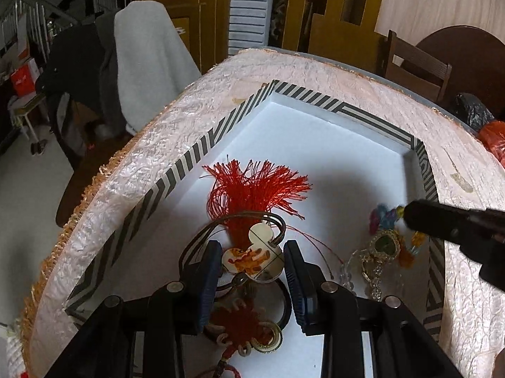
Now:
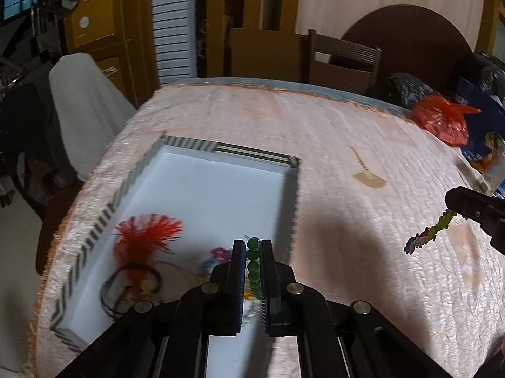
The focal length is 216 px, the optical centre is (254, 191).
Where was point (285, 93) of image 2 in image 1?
[376, 83]
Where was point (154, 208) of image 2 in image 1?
[264, 156]
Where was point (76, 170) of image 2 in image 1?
[126, 121]
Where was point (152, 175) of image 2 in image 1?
[259, 120]
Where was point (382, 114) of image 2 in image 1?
[458, 127]
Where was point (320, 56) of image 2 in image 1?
[396, 60]
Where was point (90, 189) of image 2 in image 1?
[166, 121]
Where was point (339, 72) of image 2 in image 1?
[413, 80]
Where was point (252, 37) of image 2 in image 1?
[333, 26]
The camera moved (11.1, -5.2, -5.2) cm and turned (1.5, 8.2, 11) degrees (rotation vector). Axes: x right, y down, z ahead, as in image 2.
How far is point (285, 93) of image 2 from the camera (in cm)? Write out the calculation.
Match in image 1: (376, 83)
Lens distortion: too large to triangulate
Depth by eye ≈ 54.6 cm
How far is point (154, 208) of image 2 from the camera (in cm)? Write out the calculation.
Match in image 1: (264, 156)
Lens distortion: too large to triangulate
Depth by eye ≈ 27.0 cm
